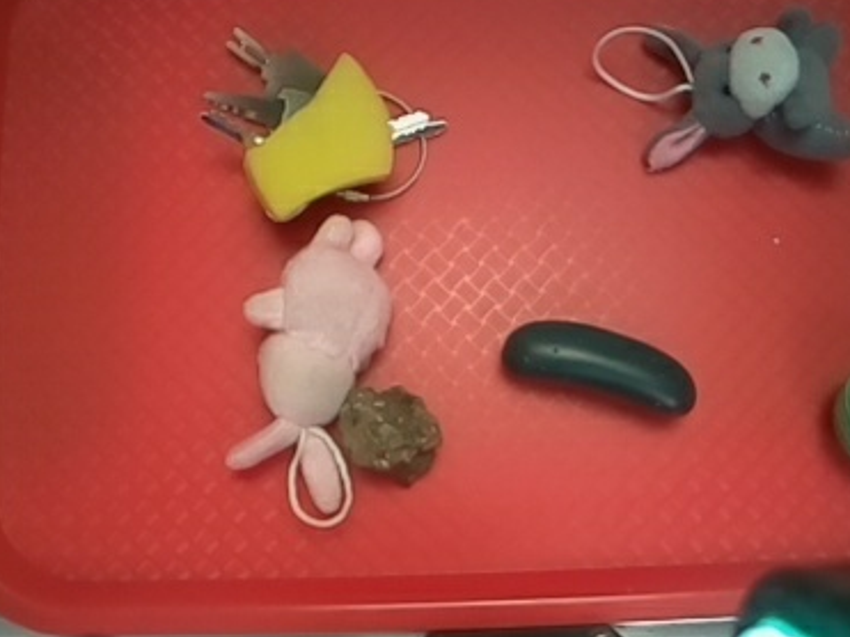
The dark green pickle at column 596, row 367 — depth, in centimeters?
28.3 cm

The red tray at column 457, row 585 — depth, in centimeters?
28.7 cm

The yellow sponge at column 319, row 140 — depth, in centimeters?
27.9 cm

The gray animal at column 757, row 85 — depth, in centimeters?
28.6 cm

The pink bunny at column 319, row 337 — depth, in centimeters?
27.4 cm

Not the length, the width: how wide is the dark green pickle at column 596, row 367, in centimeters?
2.4 cm

